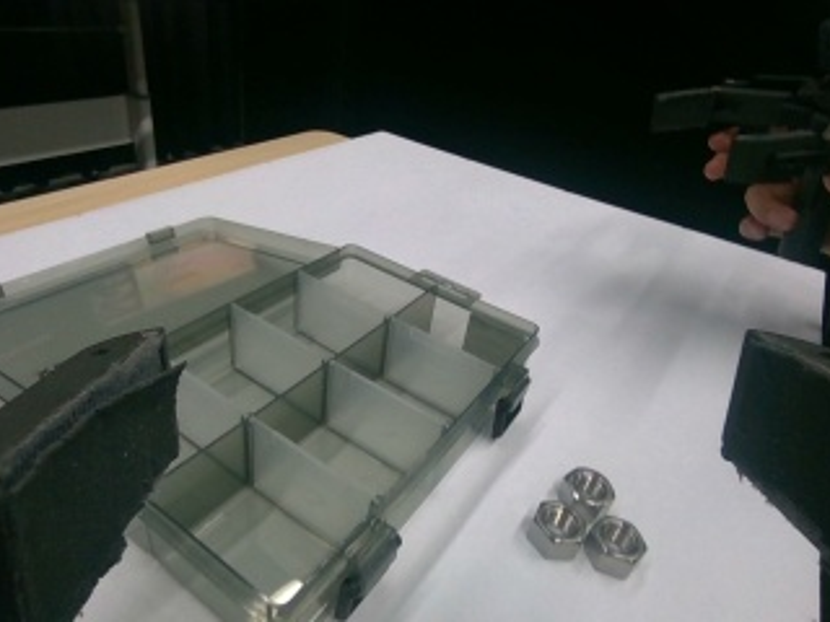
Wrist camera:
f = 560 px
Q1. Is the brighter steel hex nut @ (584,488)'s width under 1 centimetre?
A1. nope

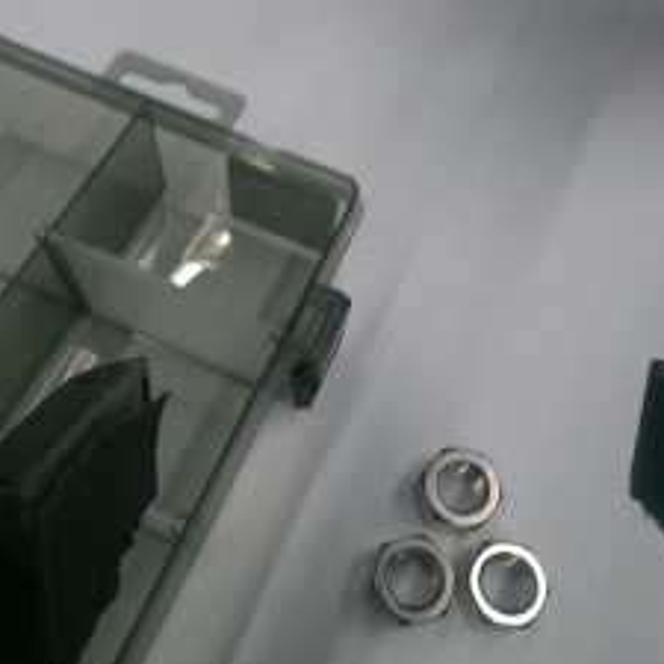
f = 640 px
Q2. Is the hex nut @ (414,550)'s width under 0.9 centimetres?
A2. nope

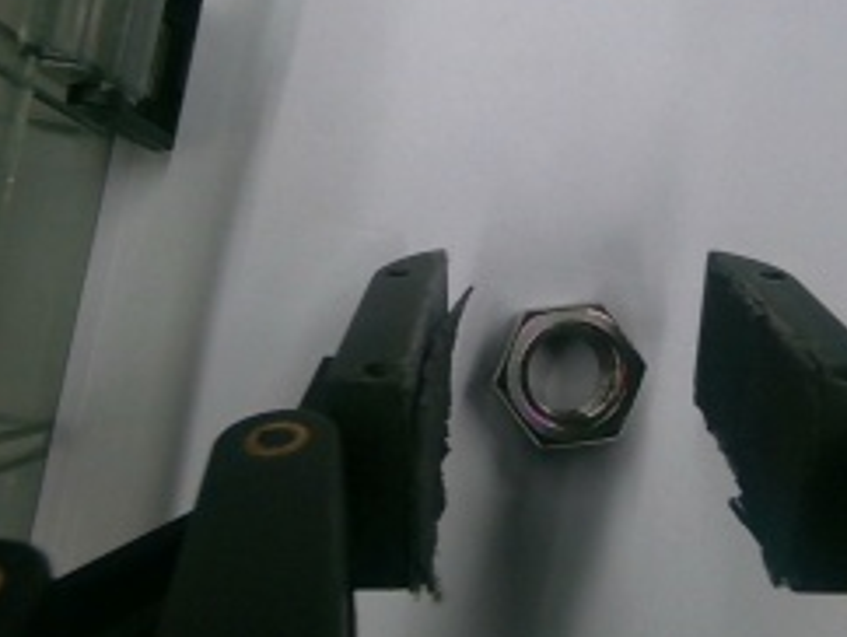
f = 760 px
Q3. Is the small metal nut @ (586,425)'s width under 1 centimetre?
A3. nope

